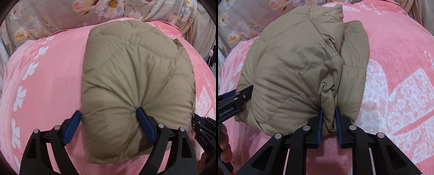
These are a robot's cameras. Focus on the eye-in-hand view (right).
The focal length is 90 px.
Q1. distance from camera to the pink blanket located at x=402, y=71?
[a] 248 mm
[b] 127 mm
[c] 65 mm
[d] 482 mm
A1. b

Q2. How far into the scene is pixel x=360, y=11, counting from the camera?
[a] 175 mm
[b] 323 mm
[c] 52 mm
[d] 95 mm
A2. b

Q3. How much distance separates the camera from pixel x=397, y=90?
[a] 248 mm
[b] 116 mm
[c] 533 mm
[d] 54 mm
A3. b

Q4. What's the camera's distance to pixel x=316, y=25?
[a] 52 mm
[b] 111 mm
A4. b

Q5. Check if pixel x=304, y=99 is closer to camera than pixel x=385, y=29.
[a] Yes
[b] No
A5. a

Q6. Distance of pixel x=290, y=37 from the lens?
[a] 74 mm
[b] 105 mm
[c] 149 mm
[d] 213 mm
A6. b

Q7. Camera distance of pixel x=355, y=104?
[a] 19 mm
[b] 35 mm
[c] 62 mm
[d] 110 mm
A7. d

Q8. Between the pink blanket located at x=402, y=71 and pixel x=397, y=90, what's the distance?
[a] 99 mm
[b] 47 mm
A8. b

